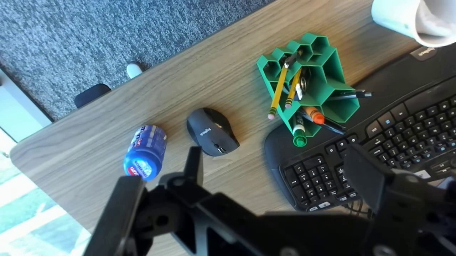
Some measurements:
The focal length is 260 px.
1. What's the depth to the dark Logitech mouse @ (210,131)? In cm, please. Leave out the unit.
43.9
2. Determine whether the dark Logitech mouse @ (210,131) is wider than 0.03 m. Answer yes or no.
yes
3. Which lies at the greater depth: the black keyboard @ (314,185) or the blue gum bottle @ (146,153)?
black keyboard
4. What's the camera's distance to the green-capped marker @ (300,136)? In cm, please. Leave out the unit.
36.4
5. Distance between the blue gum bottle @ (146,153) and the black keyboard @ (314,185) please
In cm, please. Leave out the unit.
31.2
